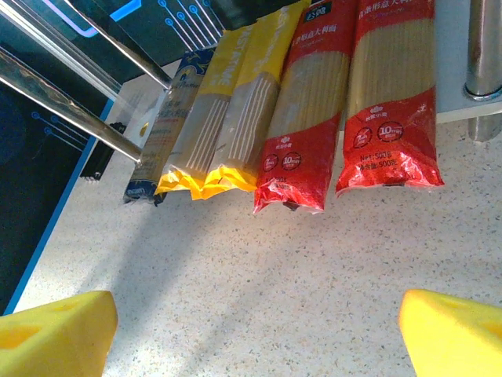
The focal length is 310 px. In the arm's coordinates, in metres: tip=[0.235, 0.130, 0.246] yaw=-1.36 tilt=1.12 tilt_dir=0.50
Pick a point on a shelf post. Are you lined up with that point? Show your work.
Shelf post: pixel (484, 63)
Where the gripper would land if lowered vertically: (395, 360)
Gap right in the image: about 0.130 m
Gap up in the image: about 0.188 m
Image right, in the arm's axes = (cos(yaw), sin(yaw)) = (cos(-1.36), sin(-1.36)) = (0.209, -0.978)
Image up, in the arm's axes = (-sin(yaw), cos(yaw)) = (0.978, 0.209)
Move = gap right * image right + gap up * image up = 0.130 * (0.209, -0.978) + 0.188 * (0.978, 0.209) = (0.211, -0.088) m
Target = tip + move = (0.235, 0.130) + (0.211, -0.088) = (0.446, 0.042) m
Distance to move = sqrt(0.211^2 + (-0.088)^2) = 0.229 m
Lined up (within 0.02 m)? 0.229 >= 0.02, so no
